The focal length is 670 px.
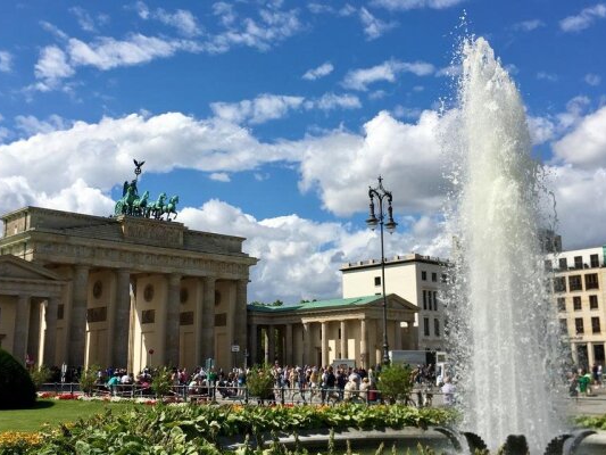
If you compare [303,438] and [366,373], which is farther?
[366,373]

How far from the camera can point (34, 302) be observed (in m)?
55.0

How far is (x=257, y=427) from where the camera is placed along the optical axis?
16.7 m

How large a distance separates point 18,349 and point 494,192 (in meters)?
44.9

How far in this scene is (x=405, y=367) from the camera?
2630 centimetres

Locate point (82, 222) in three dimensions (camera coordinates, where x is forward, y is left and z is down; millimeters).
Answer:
(62177, 20586, -475)

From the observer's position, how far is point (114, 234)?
2508 inches

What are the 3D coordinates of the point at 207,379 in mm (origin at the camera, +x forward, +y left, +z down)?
(42603, 6093, 9682)

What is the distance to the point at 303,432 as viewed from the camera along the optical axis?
17.6m

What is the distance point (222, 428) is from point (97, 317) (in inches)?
2128

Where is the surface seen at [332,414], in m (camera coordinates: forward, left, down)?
(18.28, -0.81, 5.10)

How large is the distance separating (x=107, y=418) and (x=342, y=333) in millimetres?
63220

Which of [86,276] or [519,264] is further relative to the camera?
[86,276]

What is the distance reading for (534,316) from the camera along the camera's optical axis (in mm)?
14700

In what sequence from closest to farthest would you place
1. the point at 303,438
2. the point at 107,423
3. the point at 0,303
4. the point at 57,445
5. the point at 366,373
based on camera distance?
the point at 57,445 → the point at 107,423 → the point at 303,438 → the point at 366,373 → the point at 0,303

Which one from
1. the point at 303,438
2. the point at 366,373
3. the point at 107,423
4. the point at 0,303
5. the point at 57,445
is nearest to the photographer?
the point at 57,445

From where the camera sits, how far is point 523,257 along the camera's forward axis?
49.8 feet

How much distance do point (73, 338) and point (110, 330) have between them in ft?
15.7

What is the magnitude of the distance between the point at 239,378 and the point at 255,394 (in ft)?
55.8

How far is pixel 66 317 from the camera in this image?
6023cm

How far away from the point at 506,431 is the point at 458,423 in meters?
4.87

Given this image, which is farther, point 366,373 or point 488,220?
point 366,373

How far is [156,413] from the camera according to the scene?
1562 cm
